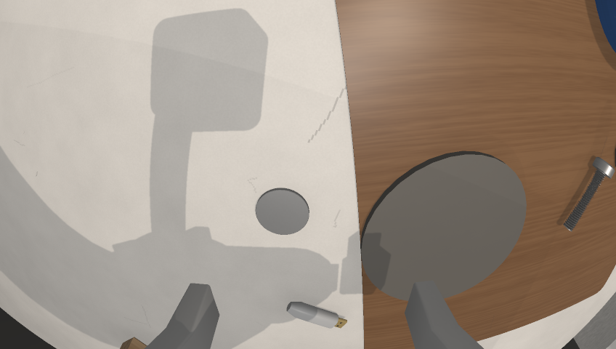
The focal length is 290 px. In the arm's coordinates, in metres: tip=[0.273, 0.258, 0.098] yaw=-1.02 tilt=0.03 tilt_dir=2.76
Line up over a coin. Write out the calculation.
Coin: pixel (282, 211)
Going straight down, the gripper lands at: (313, 225)
Gap right in the picture ≈ -0.014 m
Gap up in the picture ≈ 0.008 m
Picture right, in the arm's axes = (cos(yaw), sin(yaw)) = (cos(-1.02), sin(-1.02)) = (0.523, -0.852)
Picture up, in the arm's axes = (-sin(yaw), cos(yaw)) = (0.852, 0.523)
Move = gap right × picture right + gap up × picture up = -0.014 × (0.523, -0.852) + 0.008 × (0.852, 0.523) = (-0.001, 0.016) m
New position = tip + move = (0.273, 0.258) + (-0.001, 0.016) = (0.272, 0.274) m
Length of the move = √((-0.001)² + 0.016²) = 0.016 m
Already lined up (within 0.02 m)? 0.016 < 0.02, so yes
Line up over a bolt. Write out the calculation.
Bolt: pixel (593, 187)
Going straight down, the gripper lands at: (313, 225)
Gap right in the picture ≈ 0.161 m
Gap up in the picture ≈ 0.022 m
Picture right, in the arm's axes = (cos(yaw), sin(yaw)) = (cos(-1.02), sin(-1.02)) = (0.523, -0.852)
Picture up, in the arm's axes = (-sin(yaw), cos(yaw)) = (0.852, 0.523)
Move = gap right × picture right + gap up × picture up = 0.161 × (0.523, -0.852) + 0.022 × (0.852, 0.523) = (0.103, -0.126) m
New position = tip + move = (0.273, 0.258) + (0.103, -0.126) = (0.376, 0.132) m
Length of the move = √(0.103² + (-0.126)²) = 0.163 m
Already lined up (within 0.02 m)? 0.163 ≥ 0.02, so no
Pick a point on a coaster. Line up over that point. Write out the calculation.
Coaster: pixel (444, 225)
Going straight down, the gripper lands at: (313, 225)
Gap right in the picture ≈ 0.062 m
Gap up in the picture ≈ 0.002 m
Picture right, in the arm's axes = (cos(yaw), sin(yaw)) = (cos(-1.02), sin(-1.02)) = (0.523, -0.852)
Picture up, in the arm's axes = (-sin(yaw), cos(yaw)) = (0.852, 0.523)
Move = gap right × picture right + gap up × picture up = 0.062 × (0.523, -0.852) + 0.002 × (0.852, 0.523) = (0.034, -0.052) m
New position = tip + move = (0.273, 0.258) + (0.034, -0.052) = (0.307, 0.206) m
Length of the move = √(0.034² + (-0.052)²) = 0.062 m
Already lined up (within 0.02 m)? 0.062 ≥ 0.02, so no
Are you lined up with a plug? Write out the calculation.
Plug: pixel (315, 315)
Going straight down, the gripper lands at: (313, 225)
Gap right in the picture ≈ 0.001 m
Gap up in the picture ≈ -0.059 m
Picture right, in the arm's axes = (cos(yaw), sin(yaw)) = (cos(-1.02), sin(-1.02)) = (0.523, -0.852)
Picture up, in the arm's axes = (-sin(yaw), cos(yaw)) = (0.852, 0.523)
Move = gap right × picture right + gap up × picture up = 0.001 × (0.523, -0.852) + (-0.059) × (0.852, 0.523) = (-0.050, -0.032) m
New position = tip + move = (0.273, 0.258) + (-0.050, -0.032) = (0.223, 0.226) m
Length of the move = √((-0.050)² + (-0.032)²) = 0.059 m
Lined up (within 0.02 m)? 0.059 ≥ 0.02, so no
